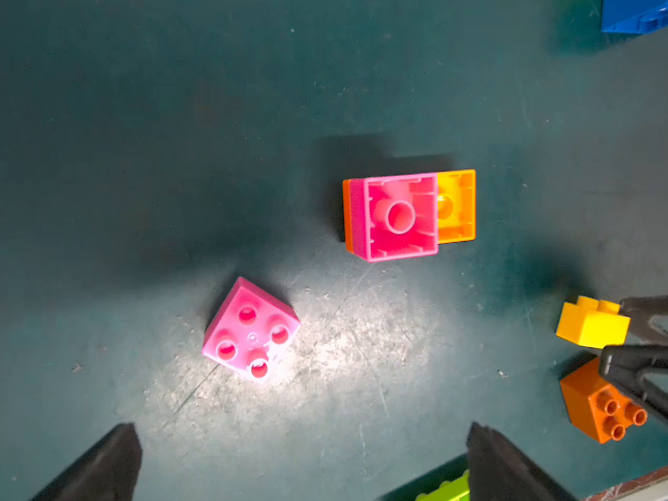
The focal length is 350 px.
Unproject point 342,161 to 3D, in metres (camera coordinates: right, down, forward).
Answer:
(0.003, -0.039, 0.165)

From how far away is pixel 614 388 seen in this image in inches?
8.11

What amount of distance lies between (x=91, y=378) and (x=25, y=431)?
0.034 metres

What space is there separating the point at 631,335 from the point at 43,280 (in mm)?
314

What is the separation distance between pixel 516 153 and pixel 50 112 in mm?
214

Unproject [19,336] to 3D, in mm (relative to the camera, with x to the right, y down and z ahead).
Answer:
(-132, 33, 137)

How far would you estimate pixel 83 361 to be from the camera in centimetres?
14.5

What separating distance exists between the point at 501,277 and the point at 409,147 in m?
0.085

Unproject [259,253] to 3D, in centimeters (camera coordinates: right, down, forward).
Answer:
(-3.5, 0.1, 16.1)

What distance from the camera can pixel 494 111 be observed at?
184mm

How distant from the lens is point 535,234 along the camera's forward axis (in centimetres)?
20.1

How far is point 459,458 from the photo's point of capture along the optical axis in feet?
0.686

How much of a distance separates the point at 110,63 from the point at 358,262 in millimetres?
132

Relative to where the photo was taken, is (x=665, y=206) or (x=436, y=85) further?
(x=665, y=206)

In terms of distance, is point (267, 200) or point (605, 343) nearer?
point (267, 200)

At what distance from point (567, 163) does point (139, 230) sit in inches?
8.61

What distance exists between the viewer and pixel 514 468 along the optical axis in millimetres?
80

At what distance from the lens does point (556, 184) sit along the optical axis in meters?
0.201

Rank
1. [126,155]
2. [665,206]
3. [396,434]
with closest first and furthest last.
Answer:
[126,155] → [396,434] → [665,206]

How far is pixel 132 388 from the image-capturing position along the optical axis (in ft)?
0.500

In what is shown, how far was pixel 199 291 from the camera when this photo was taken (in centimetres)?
15.5

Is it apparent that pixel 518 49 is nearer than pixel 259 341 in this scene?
No

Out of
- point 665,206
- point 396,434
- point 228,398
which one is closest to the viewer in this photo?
point 228,398
